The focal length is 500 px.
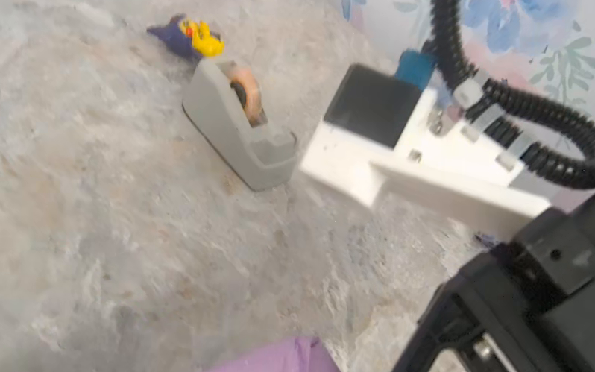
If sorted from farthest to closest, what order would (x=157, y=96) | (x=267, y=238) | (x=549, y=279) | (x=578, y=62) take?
(x=578, y=62), (x=157, y=96), (x=267, y=238), (x=549, y=279)

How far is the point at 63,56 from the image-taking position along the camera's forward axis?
45.6cm

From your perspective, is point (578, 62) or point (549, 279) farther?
point (578, 62)

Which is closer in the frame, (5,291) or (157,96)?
(5,291)

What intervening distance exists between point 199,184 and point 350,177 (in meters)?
0.26

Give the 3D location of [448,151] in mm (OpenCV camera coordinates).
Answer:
(54, -11, 188)

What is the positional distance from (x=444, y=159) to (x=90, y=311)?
0.23m

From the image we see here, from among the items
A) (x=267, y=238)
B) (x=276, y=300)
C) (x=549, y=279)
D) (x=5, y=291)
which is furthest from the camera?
(x=267, y=238)

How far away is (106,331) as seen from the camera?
302 mm

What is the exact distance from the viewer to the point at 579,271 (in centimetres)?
13.4

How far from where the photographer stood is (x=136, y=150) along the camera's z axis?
41.5cm

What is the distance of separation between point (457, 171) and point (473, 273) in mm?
42

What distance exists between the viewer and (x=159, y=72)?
498mm

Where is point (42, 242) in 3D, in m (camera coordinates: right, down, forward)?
(-0.172, 0.036, 0.324)

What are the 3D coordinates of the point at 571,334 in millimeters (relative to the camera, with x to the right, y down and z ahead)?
(69, 36, 131)

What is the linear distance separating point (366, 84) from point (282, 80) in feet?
1.32

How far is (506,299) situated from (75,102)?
385 mm

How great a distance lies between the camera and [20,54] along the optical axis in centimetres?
43.3

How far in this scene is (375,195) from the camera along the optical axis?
0.625 feet

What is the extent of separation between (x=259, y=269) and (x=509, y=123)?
236 mm

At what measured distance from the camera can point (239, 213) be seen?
1.372 feet

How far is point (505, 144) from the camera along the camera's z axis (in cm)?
19.2
